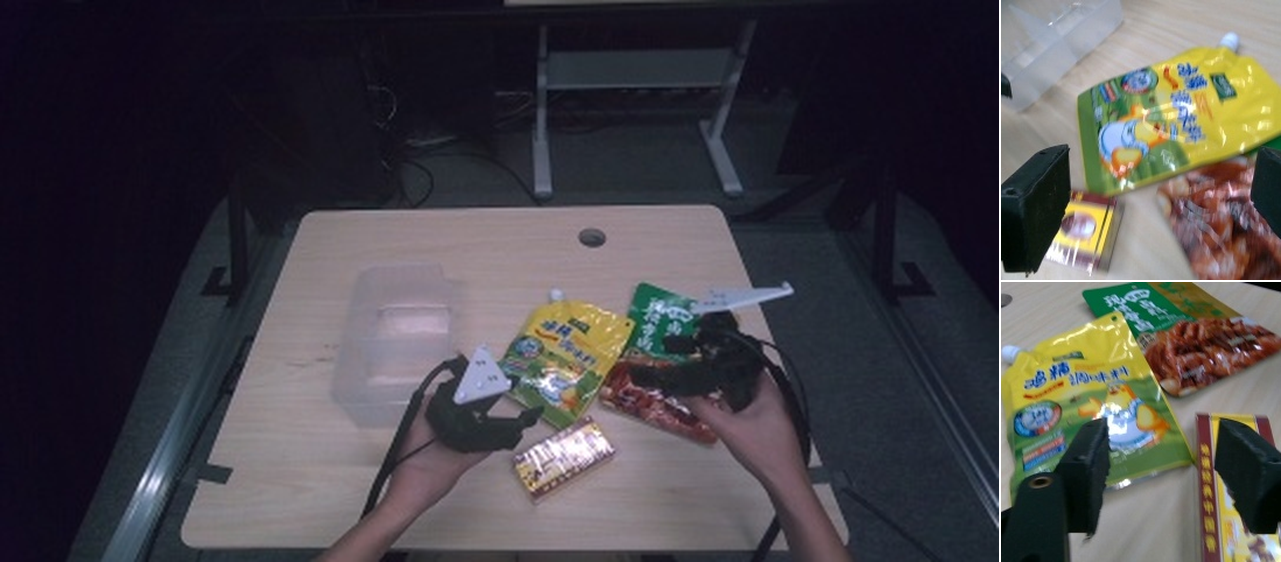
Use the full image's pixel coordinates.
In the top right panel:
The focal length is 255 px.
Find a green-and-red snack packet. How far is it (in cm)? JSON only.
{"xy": [1221, 228], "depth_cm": 19.2}
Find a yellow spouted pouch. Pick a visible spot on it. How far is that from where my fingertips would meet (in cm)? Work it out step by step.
Where the fingertips would meet: at (1156, 155), depth ≈ 11.2 cm
Yellow spouted pouch: at (1181, 110), depth ≈ 24.9 cm
Ahead = object depth − fingertip depth = 24.9 − 11.2 = 13.7 cm
Right of the fingertips ≈ 3.5 cm
Down from the fingertips ≈ -3.6 cm
Distance = √(ahead² + right² + down²) = √(13.7² + 3.5² + (-3.6)²) = 14.6 cm
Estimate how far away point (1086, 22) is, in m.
0.327
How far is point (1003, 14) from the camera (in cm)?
37.4
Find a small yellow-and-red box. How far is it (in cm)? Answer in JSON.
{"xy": [1084, 230], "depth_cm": 20.6}
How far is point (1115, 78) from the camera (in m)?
0.294
